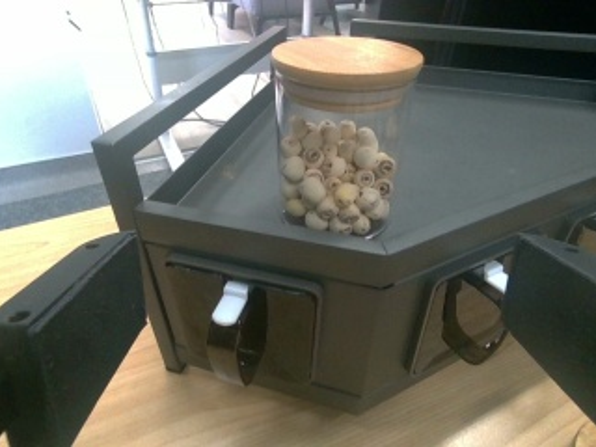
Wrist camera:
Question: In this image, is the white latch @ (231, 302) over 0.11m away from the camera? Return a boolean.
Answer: true

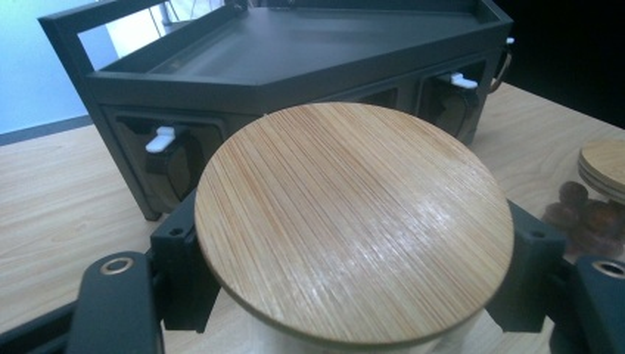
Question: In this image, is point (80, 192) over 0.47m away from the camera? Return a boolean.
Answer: false

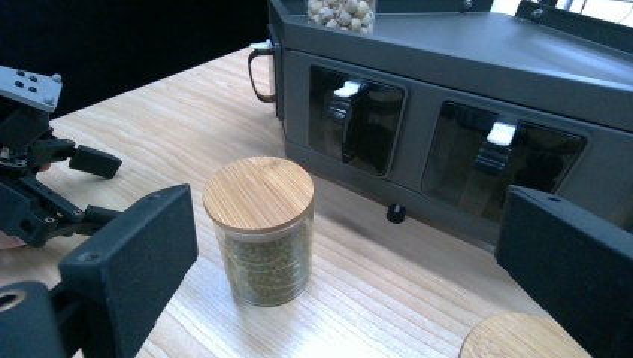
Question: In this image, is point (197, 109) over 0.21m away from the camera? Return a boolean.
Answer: true

